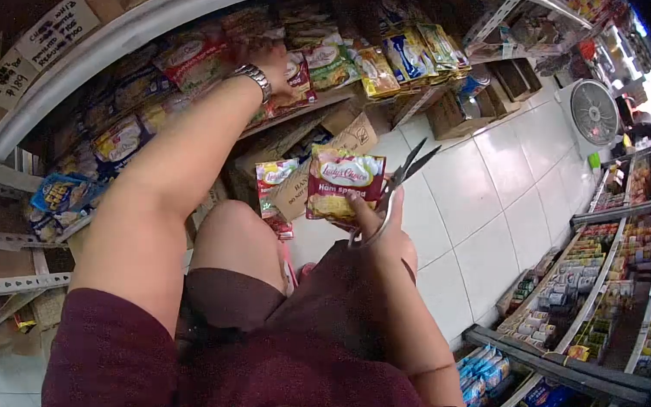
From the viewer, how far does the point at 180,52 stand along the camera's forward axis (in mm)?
335

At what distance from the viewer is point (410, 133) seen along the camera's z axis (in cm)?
107.4

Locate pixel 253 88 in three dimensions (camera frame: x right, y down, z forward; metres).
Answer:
(-0.084, -0.144, 0.297)

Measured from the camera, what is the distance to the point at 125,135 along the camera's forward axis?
1.149 feet

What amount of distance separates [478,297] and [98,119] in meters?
1.416

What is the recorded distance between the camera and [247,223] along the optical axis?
1.580ft

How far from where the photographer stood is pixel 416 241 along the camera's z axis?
41.47 inches

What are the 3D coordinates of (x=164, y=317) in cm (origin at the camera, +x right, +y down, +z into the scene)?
(-13.0, 9.5, 17.4)

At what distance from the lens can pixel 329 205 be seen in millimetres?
390

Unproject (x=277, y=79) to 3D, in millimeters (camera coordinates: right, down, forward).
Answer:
(-65, -184, 356)

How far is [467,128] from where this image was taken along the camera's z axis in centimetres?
108.3

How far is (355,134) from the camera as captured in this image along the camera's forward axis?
2.005ft

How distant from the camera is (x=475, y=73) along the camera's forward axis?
867mm
